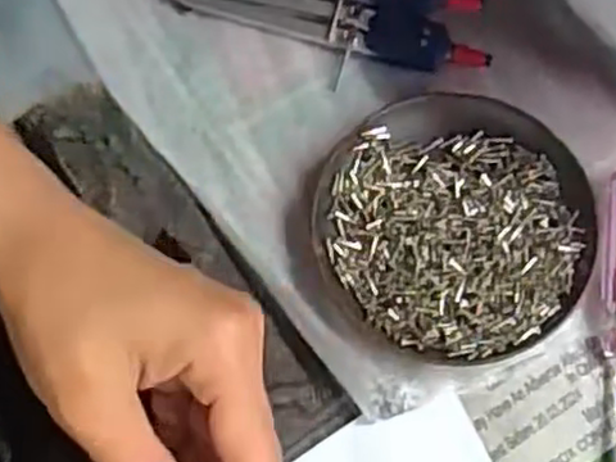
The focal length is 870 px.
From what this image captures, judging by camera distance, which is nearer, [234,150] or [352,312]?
[352,312]

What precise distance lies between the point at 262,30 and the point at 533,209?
0.151 meters

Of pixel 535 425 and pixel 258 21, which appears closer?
pixel 535 425

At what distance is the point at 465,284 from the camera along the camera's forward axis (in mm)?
355

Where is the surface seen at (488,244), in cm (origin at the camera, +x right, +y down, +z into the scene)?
(7.6, 0.6, 36.3)

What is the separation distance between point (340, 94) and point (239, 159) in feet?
0.181

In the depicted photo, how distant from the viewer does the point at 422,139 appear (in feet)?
1.248

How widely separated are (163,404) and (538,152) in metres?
0.189

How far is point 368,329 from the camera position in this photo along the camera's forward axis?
1.157ft

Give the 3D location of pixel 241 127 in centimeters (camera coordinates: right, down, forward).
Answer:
(-2.9, -4.6, 40.2)

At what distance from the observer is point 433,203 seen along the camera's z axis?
1.221 ft

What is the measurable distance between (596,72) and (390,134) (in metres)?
0.107

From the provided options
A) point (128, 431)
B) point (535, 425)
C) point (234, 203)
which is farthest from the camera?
point (234, 203)

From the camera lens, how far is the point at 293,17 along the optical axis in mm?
414

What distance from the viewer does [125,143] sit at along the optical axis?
1.256 feet

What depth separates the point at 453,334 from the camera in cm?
34.8

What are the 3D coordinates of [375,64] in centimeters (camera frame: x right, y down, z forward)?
(3.2, -7.7, 40.8)

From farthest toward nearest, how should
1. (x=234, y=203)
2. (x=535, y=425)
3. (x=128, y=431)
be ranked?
(x=234, y=203)
(x=535, y=425)
(x=128, y=431)

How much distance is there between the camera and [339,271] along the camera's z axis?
361 millimetres

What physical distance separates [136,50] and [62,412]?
206mm

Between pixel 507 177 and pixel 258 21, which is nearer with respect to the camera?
pixel 507 177

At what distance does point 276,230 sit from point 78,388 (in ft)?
0.448

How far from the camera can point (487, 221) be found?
0.368 m
